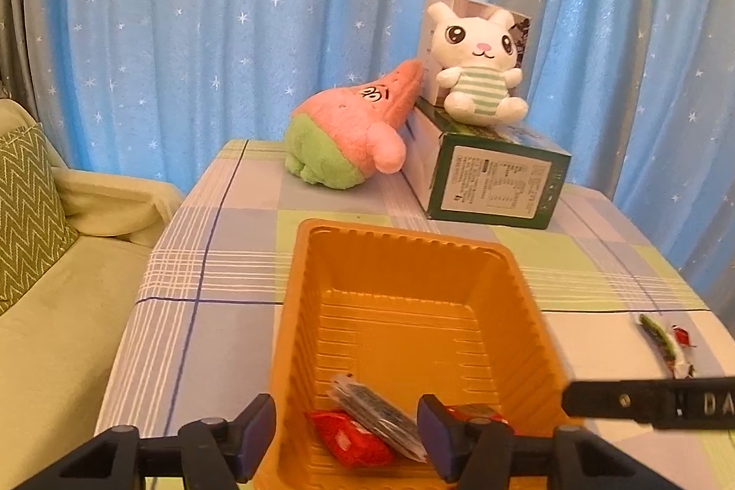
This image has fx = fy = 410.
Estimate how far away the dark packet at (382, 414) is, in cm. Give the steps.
Real span ≈ 2.5 cm
Edges: (370, 432), (391, 403)
Apparent span = √((391 - 370)² + (432 - 403)²) = 36 px
Distance = focal length × real span / apparent span = 410 × 2.5 / 36 = 28.5 cm
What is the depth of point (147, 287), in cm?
38.5
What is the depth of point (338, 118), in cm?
52.4
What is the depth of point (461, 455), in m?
0.092
